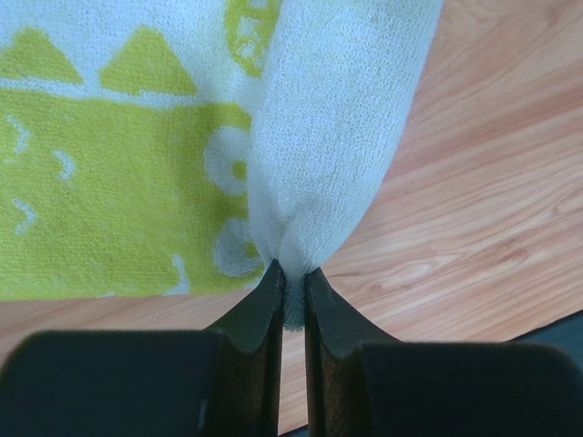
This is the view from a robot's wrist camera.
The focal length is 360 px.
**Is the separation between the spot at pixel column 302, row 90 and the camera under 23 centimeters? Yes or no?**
yes

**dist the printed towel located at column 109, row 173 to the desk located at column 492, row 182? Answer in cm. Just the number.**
15.2

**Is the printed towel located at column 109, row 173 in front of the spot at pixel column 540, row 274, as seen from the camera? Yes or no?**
yes

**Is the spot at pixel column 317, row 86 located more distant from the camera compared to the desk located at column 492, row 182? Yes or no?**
no

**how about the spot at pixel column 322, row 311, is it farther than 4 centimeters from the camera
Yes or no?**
yes

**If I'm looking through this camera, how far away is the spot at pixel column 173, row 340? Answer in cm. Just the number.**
3.3

